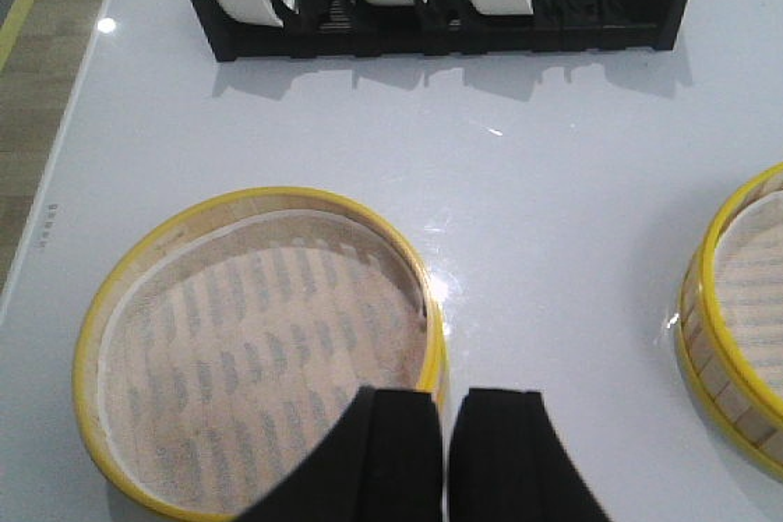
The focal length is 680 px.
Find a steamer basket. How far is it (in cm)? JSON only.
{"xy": [233, 332], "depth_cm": 46.1}
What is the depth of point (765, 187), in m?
0.452
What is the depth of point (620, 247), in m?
0.503
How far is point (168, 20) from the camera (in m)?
0.644
